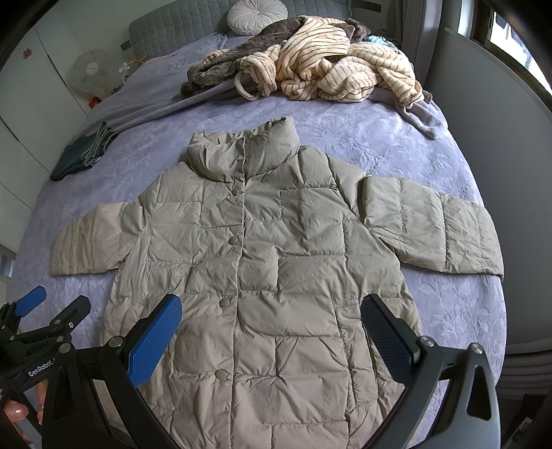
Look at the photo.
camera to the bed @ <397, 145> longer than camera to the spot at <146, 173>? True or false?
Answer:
False
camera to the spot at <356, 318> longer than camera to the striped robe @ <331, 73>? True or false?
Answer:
False
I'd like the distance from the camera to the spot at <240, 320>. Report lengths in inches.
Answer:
10.3 in
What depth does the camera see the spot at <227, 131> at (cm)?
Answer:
48.0 cm
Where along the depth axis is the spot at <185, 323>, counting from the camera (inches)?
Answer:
10.1 in
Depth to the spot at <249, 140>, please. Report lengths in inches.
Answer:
15.2 in
